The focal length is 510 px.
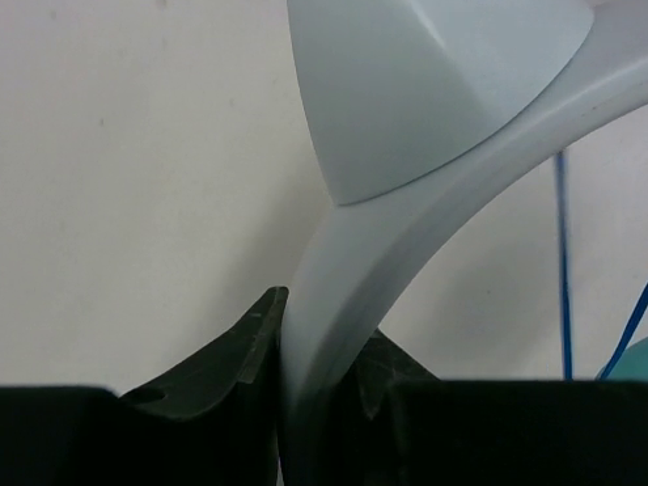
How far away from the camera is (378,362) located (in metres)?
0.090

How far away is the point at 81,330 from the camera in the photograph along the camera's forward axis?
1.404 ft

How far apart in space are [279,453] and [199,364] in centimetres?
3.1

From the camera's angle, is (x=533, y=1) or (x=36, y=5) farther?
(x=36, y=5)

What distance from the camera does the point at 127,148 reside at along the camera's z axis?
1.262 feet

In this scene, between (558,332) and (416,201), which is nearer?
(416,201)

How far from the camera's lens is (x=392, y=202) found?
88 millimetres

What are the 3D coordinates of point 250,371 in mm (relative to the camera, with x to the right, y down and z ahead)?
(-12, 22, 87)

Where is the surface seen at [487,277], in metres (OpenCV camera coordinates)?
(0.122, 0.025, 0.378)

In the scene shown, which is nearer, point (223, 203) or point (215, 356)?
point (215, 356)

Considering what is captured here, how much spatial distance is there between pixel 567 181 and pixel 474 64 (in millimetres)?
316

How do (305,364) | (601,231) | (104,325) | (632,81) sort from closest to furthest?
1. (632,81)
2. (305,364)
3. (601,231)
4. (104,325)

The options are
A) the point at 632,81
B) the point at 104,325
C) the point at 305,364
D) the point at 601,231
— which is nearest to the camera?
the point at 632,81

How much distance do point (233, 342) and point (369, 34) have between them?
62 mm

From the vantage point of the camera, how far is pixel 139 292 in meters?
0.413

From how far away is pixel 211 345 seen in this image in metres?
0.101

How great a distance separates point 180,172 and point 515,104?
0.340 m

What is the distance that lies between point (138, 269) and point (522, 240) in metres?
0.296

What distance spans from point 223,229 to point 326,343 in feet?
1.027

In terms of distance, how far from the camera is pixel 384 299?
0.282ft

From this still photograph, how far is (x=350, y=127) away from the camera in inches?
3.62

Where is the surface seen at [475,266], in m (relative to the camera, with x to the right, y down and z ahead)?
(0.112, 0.017, 0.377)

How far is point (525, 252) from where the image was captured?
37.0cm
